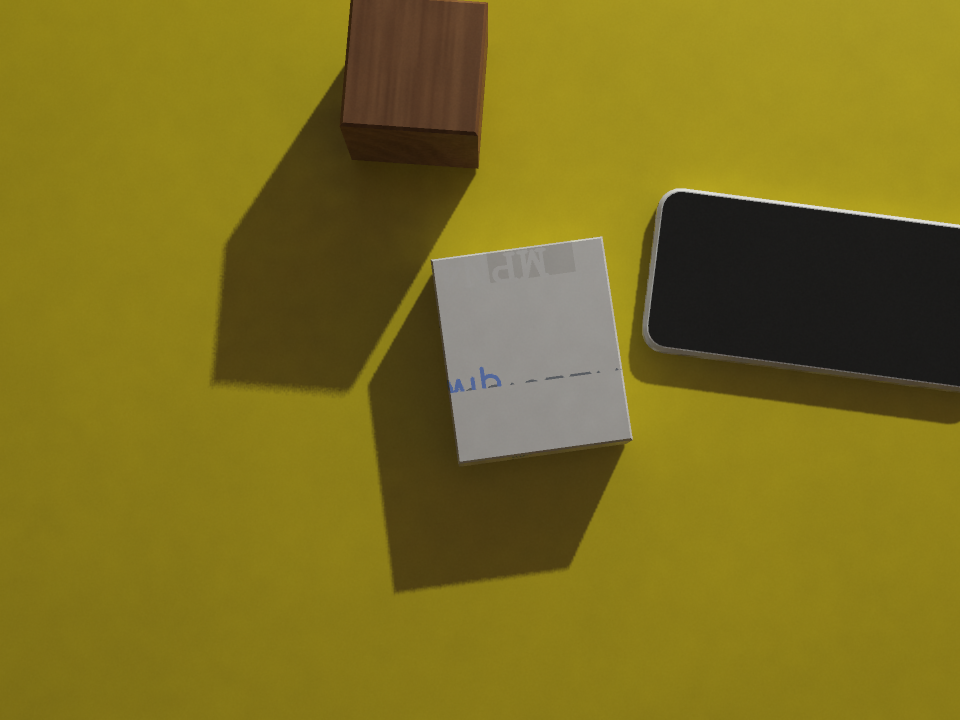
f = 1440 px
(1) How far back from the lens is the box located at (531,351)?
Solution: 58.6 cm
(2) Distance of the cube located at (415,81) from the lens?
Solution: 57.1 cm
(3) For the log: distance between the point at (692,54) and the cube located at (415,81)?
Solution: 13.3 cm
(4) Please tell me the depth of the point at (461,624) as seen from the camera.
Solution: 60.1 cm
